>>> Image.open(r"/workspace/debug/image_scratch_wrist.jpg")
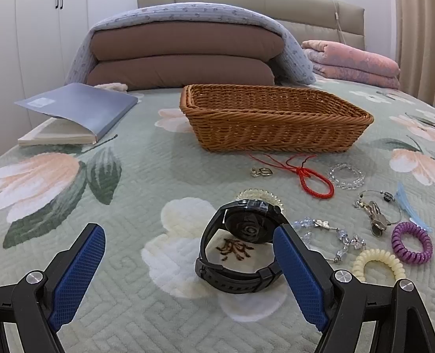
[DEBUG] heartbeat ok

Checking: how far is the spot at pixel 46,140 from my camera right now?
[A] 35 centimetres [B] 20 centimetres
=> A
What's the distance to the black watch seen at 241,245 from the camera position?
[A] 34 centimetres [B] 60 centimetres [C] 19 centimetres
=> C
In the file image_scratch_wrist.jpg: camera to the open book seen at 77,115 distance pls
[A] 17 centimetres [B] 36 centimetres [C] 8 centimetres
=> B
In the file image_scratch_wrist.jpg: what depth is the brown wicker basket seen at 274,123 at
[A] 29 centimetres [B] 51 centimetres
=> A
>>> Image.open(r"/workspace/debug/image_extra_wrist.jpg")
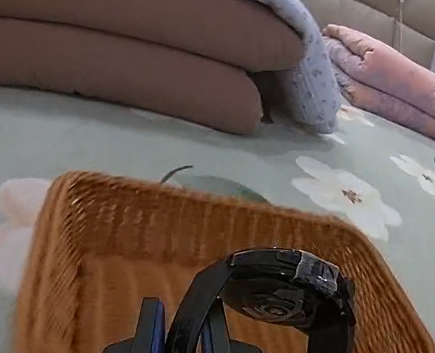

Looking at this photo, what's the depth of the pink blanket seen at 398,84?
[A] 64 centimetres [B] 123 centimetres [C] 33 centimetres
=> B
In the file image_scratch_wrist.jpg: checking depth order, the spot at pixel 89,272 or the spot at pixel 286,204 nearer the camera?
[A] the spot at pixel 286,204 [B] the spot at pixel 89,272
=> B
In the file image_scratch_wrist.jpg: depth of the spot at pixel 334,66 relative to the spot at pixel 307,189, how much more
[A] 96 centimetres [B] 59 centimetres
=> A
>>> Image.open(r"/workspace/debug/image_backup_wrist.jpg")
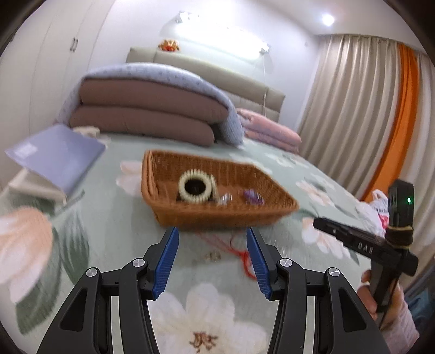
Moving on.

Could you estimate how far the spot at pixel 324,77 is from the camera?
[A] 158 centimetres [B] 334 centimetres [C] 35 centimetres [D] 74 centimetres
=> A
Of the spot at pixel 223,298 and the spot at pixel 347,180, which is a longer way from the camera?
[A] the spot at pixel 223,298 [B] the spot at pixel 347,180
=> B
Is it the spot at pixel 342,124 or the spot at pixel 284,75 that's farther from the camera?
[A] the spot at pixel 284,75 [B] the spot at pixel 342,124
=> A
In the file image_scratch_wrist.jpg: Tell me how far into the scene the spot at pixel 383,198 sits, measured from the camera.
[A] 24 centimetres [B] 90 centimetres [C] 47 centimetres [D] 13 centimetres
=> A
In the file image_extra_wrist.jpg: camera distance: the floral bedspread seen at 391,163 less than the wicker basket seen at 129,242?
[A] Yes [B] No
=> B
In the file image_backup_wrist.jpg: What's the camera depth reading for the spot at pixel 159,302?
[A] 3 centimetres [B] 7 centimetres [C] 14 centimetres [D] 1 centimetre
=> C
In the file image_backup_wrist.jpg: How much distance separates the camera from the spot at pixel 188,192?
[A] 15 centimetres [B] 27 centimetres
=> B
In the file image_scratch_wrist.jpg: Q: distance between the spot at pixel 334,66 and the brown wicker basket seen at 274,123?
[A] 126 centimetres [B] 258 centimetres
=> A
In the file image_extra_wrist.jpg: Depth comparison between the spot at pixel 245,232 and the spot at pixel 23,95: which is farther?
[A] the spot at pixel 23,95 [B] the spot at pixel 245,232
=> A
